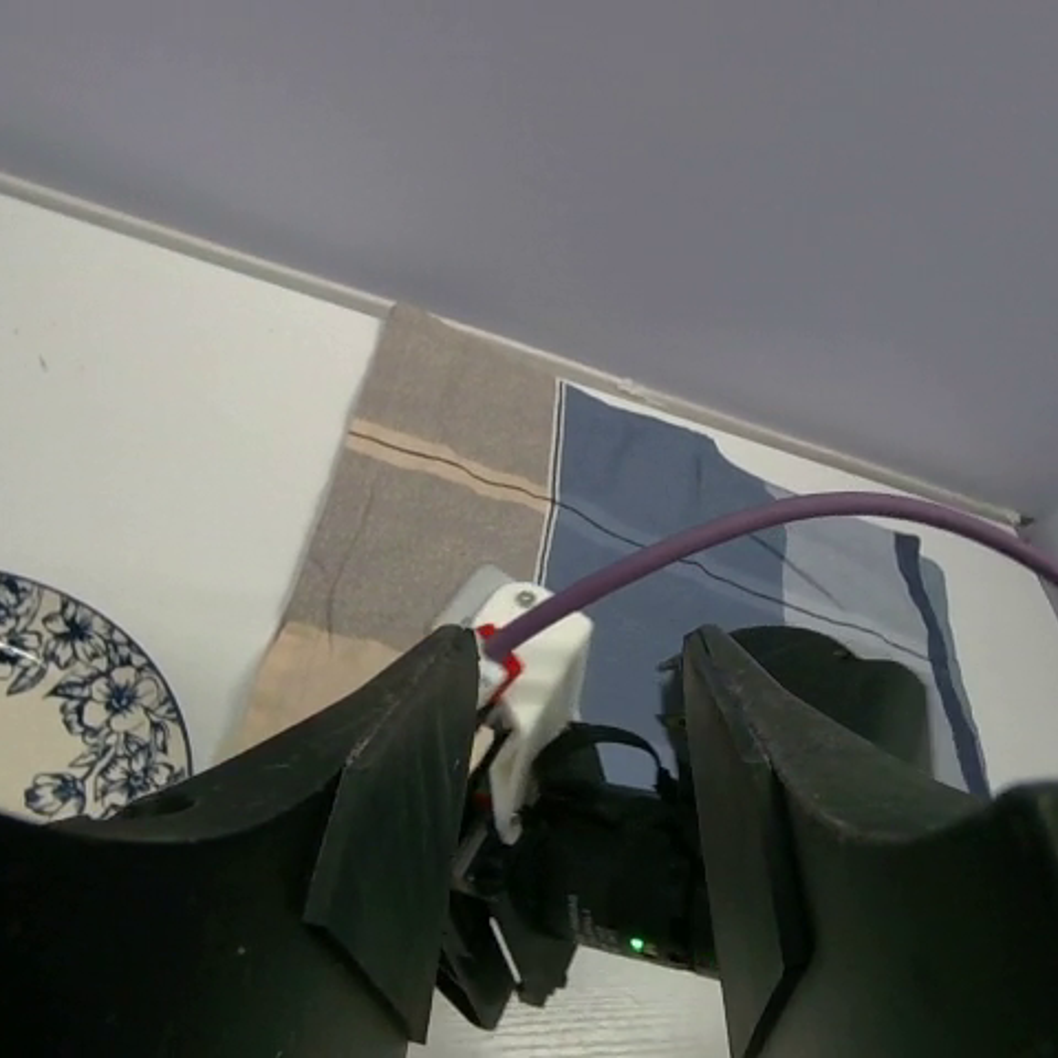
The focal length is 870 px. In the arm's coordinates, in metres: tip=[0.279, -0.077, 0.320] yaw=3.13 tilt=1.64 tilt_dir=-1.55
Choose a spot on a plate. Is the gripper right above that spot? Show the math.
Plate: at (42, 715)
Going straight down, the gripper lands at: (255, 1037)
Error right in the picture ≈ -0.122 m
Error up in the picture ≈ 0.112 m
Picture right, in the arm's axes = (cos(yaw), sin(yaw)) = (cos(3.13), sin(3.13)) = (-1.000, 0.012)
Picture up, in the arm's axes = (-sin(yaw), cos(yaw)) = (-0.012, -1.000)
Move = error right × picture right + error up × picture up = -0.122 × (-1.000, 0.012) + 0.112 × (-0.012, -1.000) = (0.121, -0.113) m
Goal = tip + move = (0.279, -0.077) + (0.121, -0.113) = (0.400, -0.190) m
Length of the move = √(0.121² + (-0.113)²) = 0.166 m
Lined up (within 0.02 m)? 0.166 ≥ 0.02, so no
